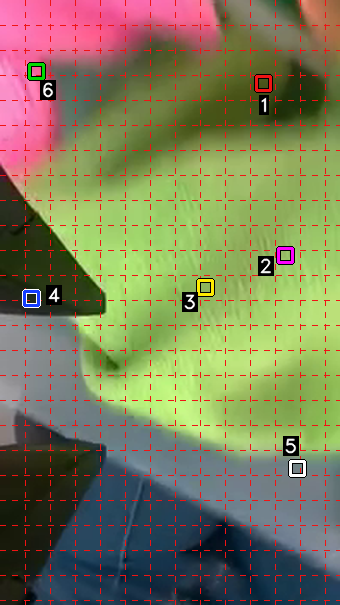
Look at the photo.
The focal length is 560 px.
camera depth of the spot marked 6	15.5 centimeters
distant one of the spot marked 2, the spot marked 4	The spot marked 2
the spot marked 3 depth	15.5 centimeters
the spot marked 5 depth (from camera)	30.0 centimeters
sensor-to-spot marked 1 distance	16.1 centimeters
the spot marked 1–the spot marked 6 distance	6.4 centimeters
